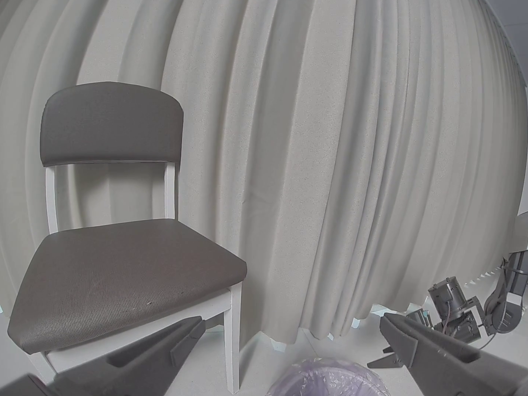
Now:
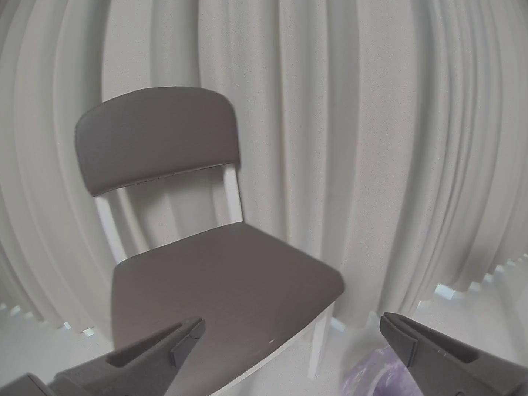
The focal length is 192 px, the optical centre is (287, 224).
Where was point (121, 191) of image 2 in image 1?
[70, 169]
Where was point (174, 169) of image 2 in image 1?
[118, 156]
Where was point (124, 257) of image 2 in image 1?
[56, 230]
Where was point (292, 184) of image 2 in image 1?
[223, 186]
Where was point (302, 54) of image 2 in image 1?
[245, 71]
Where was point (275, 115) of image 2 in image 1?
[215, 121]
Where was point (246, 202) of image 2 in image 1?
[181, 201]
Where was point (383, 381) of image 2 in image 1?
[296, 390]
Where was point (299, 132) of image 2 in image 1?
[232, 138]
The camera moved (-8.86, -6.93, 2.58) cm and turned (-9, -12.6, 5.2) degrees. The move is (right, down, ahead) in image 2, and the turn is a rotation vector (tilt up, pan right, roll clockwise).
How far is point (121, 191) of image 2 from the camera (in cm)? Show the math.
Same point in image 1: (70, 169)
Lens distortion: too large to triangulate
Depth ≈ 41.4 cm
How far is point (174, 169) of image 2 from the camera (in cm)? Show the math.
Same point in image 1: (118, 156)
Lens distortion: too large to triangulate
Depth ≈ 40.0 cm
